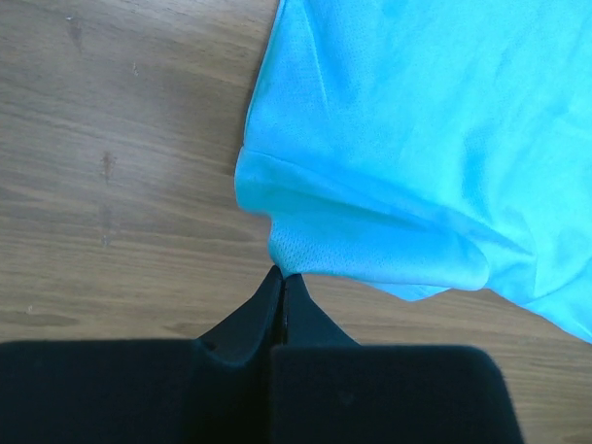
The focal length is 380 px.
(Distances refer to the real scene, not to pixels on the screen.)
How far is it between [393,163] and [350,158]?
2.6 centimetres

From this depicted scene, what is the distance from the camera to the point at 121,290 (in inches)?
8.72

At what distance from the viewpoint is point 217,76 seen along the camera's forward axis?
7.22 inches

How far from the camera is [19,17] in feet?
0.52

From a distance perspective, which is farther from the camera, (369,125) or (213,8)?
(369,125)

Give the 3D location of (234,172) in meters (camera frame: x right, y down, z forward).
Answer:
(-0.033, -0.027, 0.205)

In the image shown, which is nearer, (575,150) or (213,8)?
(213,8)

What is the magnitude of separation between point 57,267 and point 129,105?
9.9cm

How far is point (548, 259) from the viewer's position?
26.7 cm

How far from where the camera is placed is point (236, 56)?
18.2 cm

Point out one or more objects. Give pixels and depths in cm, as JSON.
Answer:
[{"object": "cloth", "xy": [395, 153], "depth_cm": 21.3}]

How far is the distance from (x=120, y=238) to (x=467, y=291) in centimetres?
23.8

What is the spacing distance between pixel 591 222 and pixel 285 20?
0.25 m

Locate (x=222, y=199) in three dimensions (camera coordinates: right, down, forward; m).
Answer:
(-0.041, -0.012, 0.210)

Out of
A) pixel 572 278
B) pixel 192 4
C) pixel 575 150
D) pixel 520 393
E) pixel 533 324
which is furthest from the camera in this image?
pixel 520 393

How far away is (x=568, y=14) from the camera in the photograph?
0.661 ft

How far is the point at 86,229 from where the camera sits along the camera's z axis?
0.20 meters

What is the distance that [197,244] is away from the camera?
219 millimetres
